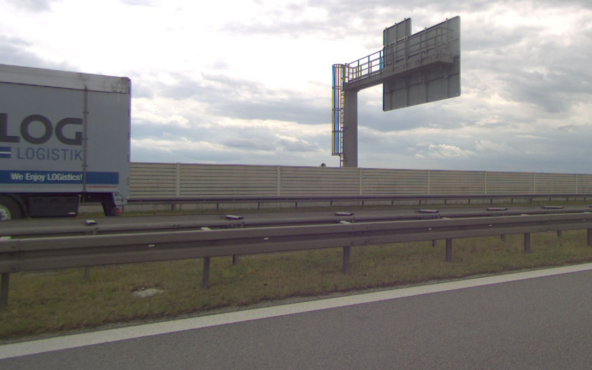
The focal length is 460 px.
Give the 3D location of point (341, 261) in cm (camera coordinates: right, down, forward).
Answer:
(70, 111, 693)

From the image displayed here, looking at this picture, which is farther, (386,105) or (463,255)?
(386,105)

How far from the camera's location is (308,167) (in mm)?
24501

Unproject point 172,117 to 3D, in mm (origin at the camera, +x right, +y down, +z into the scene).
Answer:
(-3390, -1819, 12928)

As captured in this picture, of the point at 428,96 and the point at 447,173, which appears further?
the point at 447,173

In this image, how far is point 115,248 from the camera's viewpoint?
4.93 meters

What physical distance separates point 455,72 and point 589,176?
22566mm

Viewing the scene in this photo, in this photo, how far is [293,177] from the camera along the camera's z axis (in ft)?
79.1

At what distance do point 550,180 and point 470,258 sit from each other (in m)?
30.5

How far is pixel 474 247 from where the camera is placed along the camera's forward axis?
842 centimetres

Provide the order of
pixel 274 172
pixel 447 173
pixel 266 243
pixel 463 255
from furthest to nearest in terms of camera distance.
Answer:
pixel 447 173, pixel 274 172, pixel 463 255, pixel 266 243

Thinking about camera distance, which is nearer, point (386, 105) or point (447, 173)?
point (386, 105)

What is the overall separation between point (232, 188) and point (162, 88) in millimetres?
10373

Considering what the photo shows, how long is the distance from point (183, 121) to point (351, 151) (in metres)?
15.7

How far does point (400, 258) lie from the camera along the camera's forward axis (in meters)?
7.28

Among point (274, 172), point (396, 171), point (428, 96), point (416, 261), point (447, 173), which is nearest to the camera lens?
point (416, 261)

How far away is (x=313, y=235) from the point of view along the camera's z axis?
5.96m

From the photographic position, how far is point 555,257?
7.52 metres

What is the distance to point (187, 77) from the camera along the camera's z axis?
42.3 feet

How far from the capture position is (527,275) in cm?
631

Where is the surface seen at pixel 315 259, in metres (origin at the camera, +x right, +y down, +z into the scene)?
(0.32, 1.11, 7.13)

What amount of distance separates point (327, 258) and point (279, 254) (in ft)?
2.88

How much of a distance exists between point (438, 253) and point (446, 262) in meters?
0.87
